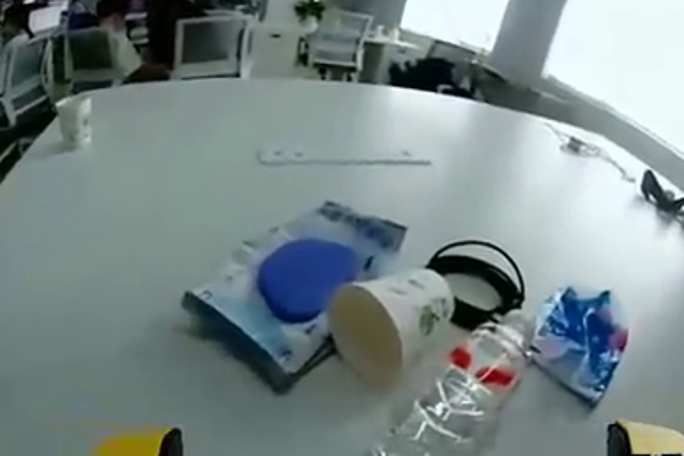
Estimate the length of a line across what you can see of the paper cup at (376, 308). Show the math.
Real span ≈ 7.1 cm
Opposite edges: (345, 285), (427, 347)
Span in pixels = √((427 − 345)² + (347 − 285)²) = 103 px
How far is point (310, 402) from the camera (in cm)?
24.6
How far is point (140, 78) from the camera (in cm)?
161.3
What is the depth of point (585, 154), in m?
1.117
